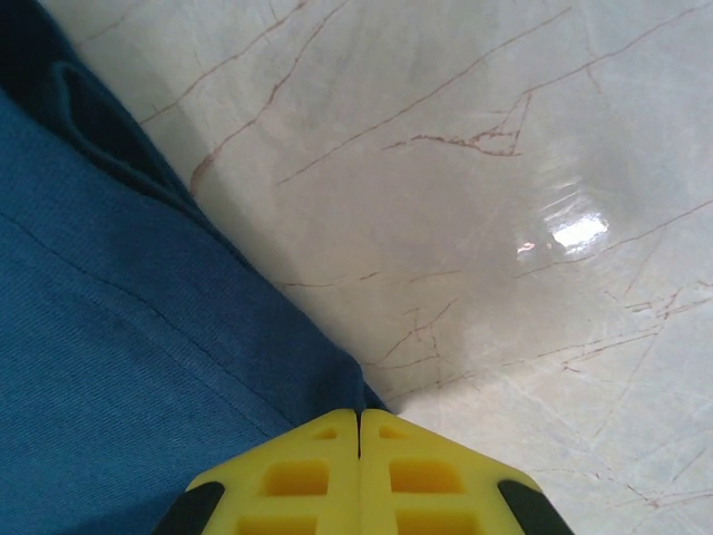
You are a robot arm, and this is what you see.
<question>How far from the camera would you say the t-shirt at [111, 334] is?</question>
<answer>approximately 3.6 in</answer>
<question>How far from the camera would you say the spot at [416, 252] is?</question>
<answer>approximately 3.3 in</answer>
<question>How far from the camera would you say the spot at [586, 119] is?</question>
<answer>approximately 2.8 in</answer>
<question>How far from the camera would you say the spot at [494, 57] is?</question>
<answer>approximately 2.7 in</answer>
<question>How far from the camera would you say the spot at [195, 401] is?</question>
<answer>approximately 3.8 in</answer>
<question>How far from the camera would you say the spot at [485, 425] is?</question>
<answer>approximately 4.0 in</answer>
